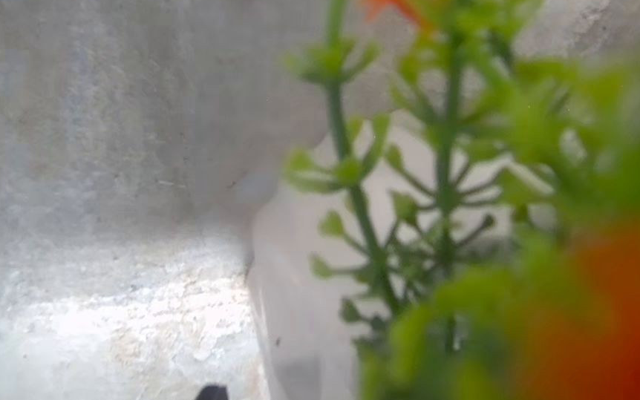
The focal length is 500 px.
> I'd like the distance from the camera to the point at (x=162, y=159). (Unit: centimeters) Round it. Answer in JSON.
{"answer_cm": 14}
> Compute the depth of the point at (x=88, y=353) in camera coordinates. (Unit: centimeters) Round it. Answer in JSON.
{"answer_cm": 15}
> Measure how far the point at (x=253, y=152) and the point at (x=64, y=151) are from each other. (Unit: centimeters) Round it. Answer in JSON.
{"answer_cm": 5}
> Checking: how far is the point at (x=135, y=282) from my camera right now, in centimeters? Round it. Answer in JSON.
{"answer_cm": 15}
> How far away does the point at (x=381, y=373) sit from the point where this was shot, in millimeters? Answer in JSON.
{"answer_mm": 75}
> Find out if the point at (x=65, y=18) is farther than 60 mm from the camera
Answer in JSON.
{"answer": true}
